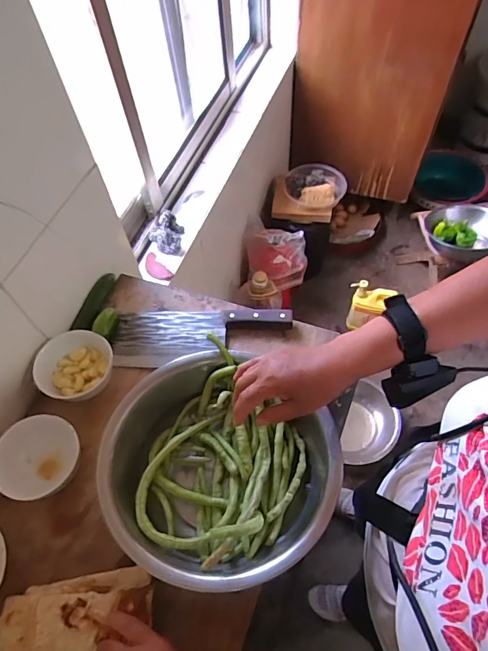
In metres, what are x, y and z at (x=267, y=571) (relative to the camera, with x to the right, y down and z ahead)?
(0.025, 0.259, 0.405)

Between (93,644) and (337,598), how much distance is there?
0.851 metres

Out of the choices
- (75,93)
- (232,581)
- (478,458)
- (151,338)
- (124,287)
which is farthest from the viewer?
(75,93)

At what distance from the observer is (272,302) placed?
4.425ft

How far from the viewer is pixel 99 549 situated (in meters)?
0.482

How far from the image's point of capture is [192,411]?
573 mm

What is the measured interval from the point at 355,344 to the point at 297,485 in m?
0.202

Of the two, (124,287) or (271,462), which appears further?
(124,287)

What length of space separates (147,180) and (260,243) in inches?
17.18

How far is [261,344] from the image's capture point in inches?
26.10

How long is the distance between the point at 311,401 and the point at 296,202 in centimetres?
113.1

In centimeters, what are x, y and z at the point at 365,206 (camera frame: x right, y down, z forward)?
(49.4, -46.9, 177.7)

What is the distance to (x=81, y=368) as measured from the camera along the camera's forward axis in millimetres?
618

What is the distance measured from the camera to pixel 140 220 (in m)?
1.060

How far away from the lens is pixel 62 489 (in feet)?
1.707

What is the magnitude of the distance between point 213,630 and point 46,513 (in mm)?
255

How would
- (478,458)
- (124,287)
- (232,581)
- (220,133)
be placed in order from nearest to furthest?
(478,458)
(232,581)
(124,287)
(220,133)

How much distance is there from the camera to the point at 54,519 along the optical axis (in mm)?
504

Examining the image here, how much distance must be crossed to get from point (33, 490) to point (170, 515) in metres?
0.177

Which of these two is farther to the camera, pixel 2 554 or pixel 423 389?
pixel 2 554

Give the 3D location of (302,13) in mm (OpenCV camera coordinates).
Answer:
(183, -948, 1437)

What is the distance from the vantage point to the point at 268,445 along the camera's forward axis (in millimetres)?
523

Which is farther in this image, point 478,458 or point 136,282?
point 136,282
